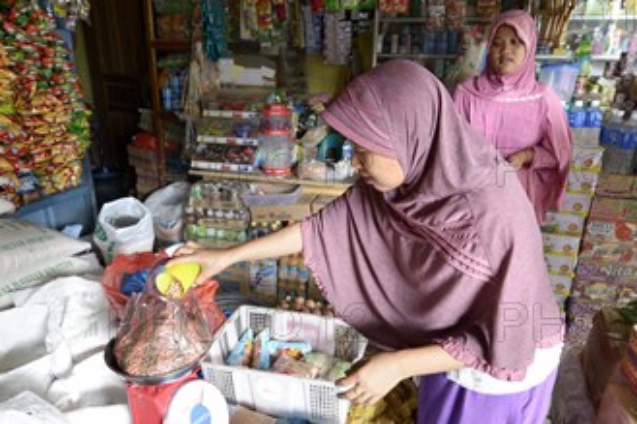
Prompt: camera to the white plastic crate at (275, 384) distance pls
Response: 122.5 cm.

Prompt: How far off is the weighing scale at (179, 407) from whoever took this picture?
Response: 102.9 cm.

Prompt: I'd like to know the distance between the white plastic crate at (275, 384) and the weighing scale at (179, 407).
Response: 26.3 cm.

